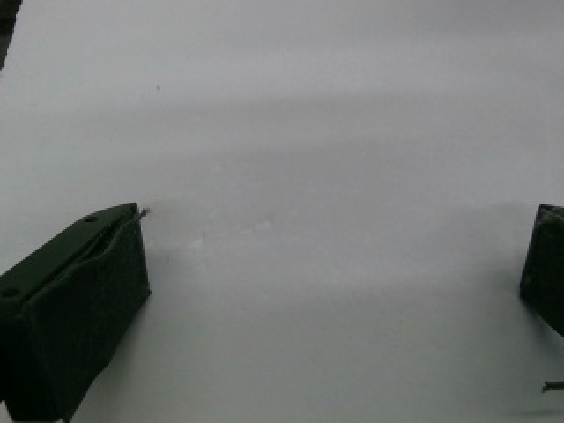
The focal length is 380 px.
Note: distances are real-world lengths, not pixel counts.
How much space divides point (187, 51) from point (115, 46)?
0.026 metres

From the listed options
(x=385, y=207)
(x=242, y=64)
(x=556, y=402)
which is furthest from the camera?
(x=242, y=64)

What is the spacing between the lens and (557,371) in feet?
0.260

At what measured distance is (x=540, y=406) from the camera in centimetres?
8.0

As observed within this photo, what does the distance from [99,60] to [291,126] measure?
2.82 inches

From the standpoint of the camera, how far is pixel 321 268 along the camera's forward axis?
0.323 ft

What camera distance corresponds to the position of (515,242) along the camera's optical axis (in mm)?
99

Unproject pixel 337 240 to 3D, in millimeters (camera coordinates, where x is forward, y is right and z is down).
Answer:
(101, 15, 8)

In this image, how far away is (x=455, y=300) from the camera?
90mm

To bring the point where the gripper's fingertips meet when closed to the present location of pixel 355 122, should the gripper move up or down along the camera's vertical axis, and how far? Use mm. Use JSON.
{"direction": "up", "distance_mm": 29}

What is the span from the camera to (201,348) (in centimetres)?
9.0

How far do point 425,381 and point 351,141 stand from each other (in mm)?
67

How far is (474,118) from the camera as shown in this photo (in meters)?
0.116

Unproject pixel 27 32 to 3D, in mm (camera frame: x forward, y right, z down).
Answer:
(139, -91, -64)

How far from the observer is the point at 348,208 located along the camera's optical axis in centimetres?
10.5

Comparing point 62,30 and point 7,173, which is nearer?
point 7,173

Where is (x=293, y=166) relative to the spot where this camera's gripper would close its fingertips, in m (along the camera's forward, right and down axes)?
(0.000, -0.010, -0.015)

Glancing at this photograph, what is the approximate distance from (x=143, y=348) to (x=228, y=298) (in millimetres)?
22

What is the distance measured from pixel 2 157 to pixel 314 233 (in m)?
0.096

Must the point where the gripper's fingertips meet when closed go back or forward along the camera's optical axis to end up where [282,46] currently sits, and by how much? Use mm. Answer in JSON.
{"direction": "forward", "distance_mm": 20}

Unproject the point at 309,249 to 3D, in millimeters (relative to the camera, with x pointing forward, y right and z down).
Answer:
(101, 7, 10)

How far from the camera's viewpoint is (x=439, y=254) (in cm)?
9.8

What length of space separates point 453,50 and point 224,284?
10.8 cm

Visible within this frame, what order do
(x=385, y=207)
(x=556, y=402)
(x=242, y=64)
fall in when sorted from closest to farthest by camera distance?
(x=556, y=402), (x=385, y=207), (x=242, y=64)

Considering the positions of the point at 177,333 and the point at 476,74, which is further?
the point at 476,74

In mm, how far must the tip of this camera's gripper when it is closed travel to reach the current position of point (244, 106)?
45

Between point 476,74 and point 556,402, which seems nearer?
point 556,402
